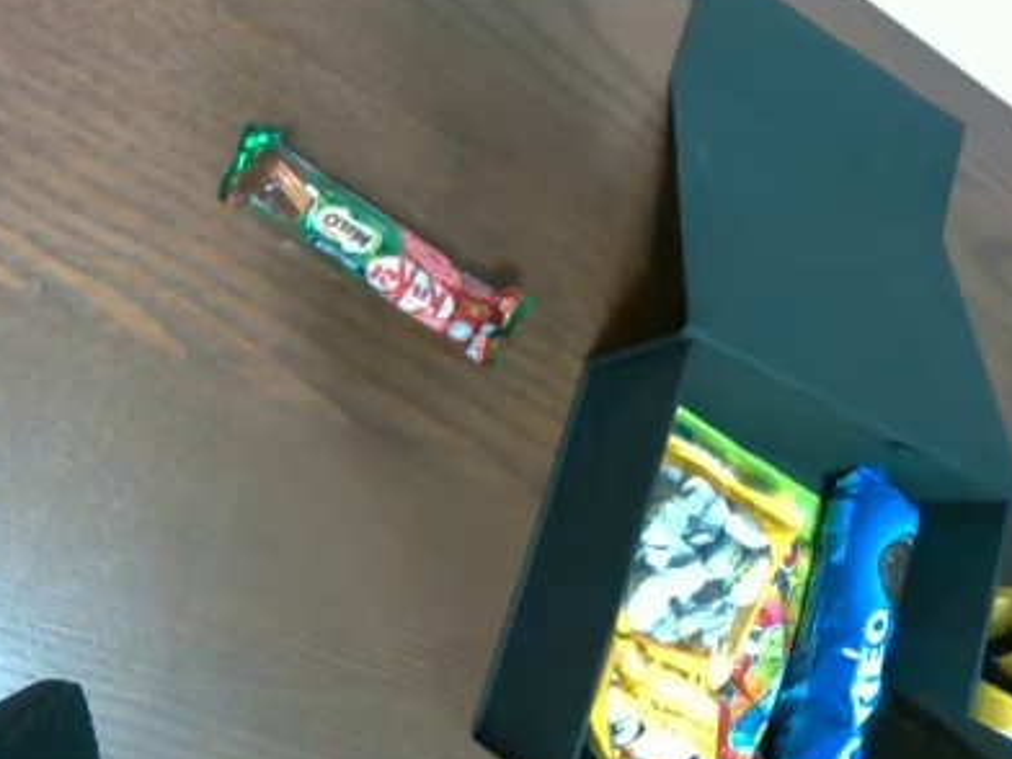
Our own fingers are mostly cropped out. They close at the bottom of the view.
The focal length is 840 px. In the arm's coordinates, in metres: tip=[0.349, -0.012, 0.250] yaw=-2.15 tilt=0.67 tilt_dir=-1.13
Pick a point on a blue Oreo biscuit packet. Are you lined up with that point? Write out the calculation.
Blue Oreo biscuit packet: at (868, 520)
Where the gripper would land if it went straight down: (215, 575)
Offset right in the image ≈ 0.304 m
Offset up in the image ≈ 0.025 m
Image right, in the arm's axes = (cos(yaw), sin(yaw)) = (cos(-2.15), sin(-2.15)) = (-0.547, -0.837)
Image up, in the arm's axes = (-sin(yaw), cos(yaw)) = (0.837, -0.547)
Move = offset right * image right + offset up * image up = 0.304 * (-0.547, -0.837) + 0.025 * (0.837, -0.547) = (-0.145, -0.268) m
Goal = tip + move = (0.349, -0.012) + (-0.145, -0.268) = (0.204, -0.280) m
Distance to move = sqrt((-0.145)^2 + (-0.268)^2) = 0.305 m
Lined up (within 0.02 m)? 0.305 >= 0.02, so no
